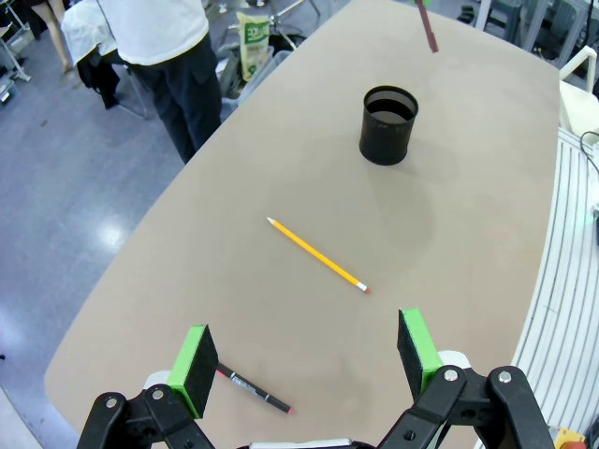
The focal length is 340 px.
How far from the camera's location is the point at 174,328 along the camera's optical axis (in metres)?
0.45

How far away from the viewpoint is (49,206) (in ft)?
5.79

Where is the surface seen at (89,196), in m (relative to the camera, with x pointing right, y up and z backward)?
(-1.271, 0.212, -1.751)

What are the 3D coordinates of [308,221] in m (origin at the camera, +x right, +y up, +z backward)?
(0.010, 0.016, -0.503)

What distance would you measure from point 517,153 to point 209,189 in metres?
0.56

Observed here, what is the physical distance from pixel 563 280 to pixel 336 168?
529 mm

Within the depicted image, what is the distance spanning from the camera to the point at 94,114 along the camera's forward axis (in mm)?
2080

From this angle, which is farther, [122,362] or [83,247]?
[83,247]

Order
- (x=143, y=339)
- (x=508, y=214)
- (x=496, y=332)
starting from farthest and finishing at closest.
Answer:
(x=508, y=214)
(x=143, y=339)
(x=496, y=332)

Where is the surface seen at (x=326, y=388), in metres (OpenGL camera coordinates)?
(0.031, -0.199, -0.400)

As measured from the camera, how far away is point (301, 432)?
0.38 m

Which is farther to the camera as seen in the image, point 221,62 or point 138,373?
point 221,62

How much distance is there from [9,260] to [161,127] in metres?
1.36

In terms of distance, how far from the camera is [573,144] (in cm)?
68.8

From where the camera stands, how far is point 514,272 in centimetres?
43.9

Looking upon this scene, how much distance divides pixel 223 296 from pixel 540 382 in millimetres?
586

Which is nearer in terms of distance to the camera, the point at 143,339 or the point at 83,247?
the point at 143,339

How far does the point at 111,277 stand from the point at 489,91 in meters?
0.81

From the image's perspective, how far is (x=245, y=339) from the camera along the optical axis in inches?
17.12

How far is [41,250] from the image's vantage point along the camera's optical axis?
1.63 metres

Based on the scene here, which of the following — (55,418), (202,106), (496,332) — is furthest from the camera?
(55,418)

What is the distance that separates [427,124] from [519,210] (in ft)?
0.74

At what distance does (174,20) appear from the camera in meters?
0.79
